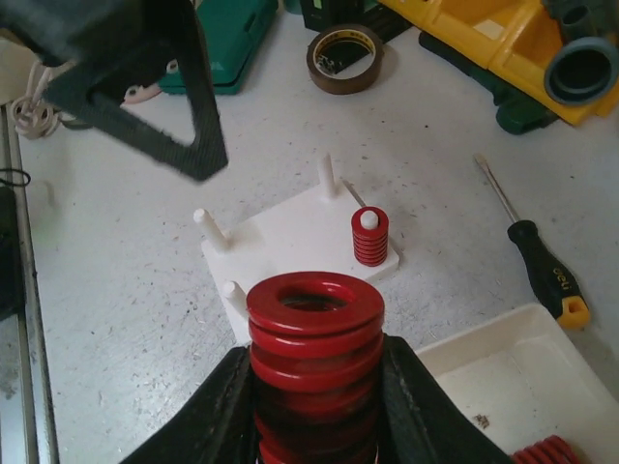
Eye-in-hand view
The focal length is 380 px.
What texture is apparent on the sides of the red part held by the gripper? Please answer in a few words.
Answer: Horizontal ridges or rings
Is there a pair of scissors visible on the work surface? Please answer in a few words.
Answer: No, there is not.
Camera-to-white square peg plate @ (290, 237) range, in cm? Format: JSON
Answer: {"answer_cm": 36}
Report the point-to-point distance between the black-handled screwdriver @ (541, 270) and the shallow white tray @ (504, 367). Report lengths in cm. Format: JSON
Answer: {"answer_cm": 8}
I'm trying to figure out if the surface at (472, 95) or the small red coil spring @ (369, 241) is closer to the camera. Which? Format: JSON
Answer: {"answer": "small red coil spring @ (369, 241)"}
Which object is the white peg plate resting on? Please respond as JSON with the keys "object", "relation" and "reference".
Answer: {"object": "white peg plate", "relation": "on", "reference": "table"}
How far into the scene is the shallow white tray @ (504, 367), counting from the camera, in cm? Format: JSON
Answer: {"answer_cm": 28}
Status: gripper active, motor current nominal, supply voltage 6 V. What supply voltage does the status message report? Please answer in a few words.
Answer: 6 V
